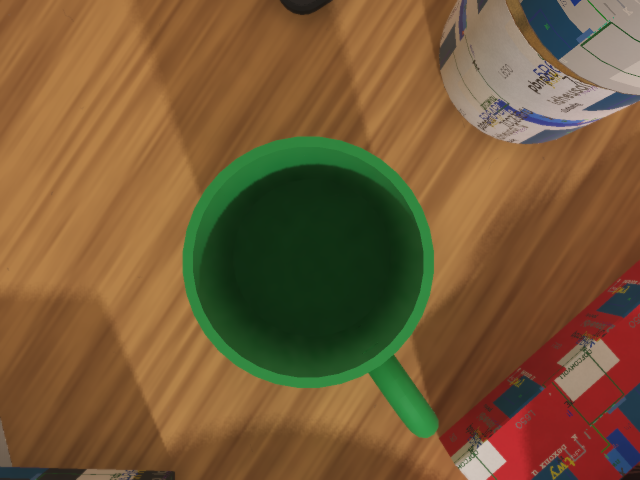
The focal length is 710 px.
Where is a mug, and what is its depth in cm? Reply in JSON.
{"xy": [313, 269], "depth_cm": 30.1}
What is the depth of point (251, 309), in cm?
29.8
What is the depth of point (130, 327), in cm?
30.5
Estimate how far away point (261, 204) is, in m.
0.301
